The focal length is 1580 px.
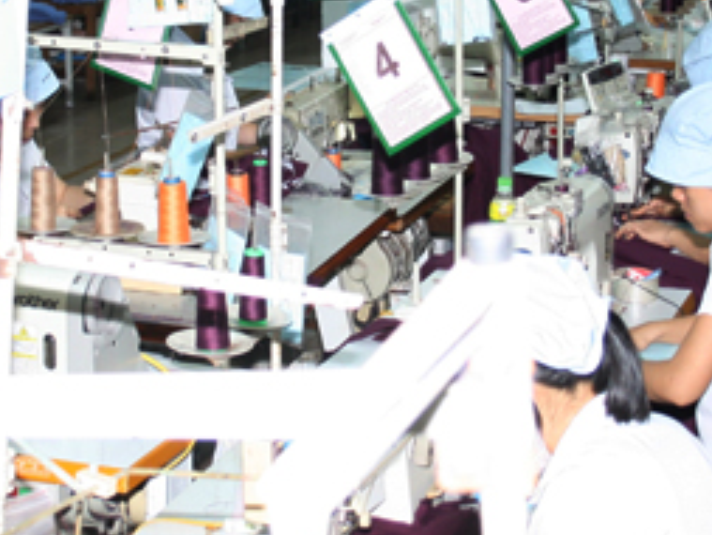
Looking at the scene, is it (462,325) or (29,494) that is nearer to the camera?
(462,325)

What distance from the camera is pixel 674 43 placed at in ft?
24.0

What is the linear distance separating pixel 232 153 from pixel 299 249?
50 cm

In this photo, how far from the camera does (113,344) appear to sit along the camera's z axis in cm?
368

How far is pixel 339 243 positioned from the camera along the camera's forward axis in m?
4.71

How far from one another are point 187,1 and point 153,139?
4.99 ft

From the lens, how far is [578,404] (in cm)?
228

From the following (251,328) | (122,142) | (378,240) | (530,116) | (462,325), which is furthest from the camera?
(122,142)

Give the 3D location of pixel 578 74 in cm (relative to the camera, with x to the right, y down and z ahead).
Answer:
(89, -77, 630)

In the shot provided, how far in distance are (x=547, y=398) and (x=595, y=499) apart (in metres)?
0.17

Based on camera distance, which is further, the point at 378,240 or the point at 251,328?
the point at 378,240

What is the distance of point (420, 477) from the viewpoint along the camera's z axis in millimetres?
3072

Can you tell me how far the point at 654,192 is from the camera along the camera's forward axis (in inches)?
213

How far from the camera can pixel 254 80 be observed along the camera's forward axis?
22.7 feet

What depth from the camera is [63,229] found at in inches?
177

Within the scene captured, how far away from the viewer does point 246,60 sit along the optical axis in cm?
1188

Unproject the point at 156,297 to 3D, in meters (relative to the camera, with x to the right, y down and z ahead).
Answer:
(-0.54, 0.08, 4.25)

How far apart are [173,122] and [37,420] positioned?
443 cm

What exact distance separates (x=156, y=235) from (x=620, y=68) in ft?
7.56

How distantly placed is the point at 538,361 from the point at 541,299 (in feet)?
0.33

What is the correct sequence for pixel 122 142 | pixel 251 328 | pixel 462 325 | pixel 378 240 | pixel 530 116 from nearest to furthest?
pixel 462 325, pixel 251 328, pixel 378 240, pixel 530 116, pixel 122 142

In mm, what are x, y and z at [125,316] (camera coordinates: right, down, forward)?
(-542, 115, 3711)

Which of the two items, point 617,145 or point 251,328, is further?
point 617,145
